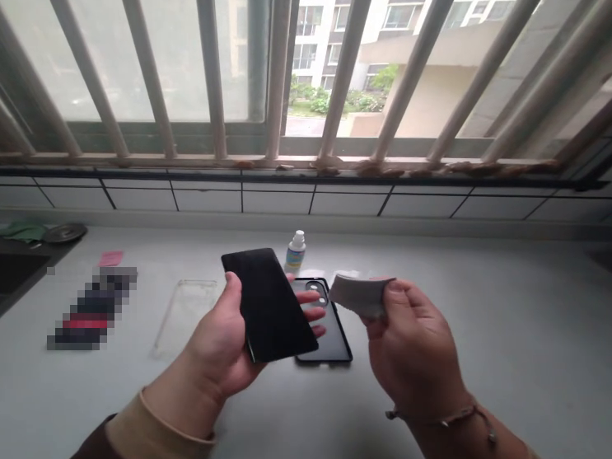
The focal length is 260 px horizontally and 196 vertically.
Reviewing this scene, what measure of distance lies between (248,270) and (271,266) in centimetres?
3.0

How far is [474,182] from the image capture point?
23.32 inches

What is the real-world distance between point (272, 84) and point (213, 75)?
0.095m

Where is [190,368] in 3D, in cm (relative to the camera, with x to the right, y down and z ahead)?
(-10.7, 17.1, 24.1)

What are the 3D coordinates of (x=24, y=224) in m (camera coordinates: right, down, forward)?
(-0.633, -0.009, 0.474)

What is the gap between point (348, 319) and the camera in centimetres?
45.4

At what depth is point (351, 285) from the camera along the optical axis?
33.0 cm

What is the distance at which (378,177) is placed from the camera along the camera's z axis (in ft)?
1.809

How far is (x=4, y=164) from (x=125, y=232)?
31.3 centimetres

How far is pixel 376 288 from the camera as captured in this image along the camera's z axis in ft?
1.066

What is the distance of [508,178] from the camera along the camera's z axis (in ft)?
1.929

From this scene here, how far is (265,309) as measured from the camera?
0.305 metres

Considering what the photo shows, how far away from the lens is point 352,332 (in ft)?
1.418

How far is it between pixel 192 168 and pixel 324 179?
0.267m

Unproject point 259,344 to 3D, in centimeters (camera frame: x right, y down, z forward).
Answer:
(-5.0, 15.8, 28.3)

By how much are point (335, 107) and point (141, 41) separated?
1.064ft

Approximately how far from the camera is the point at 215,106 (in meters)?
0.401
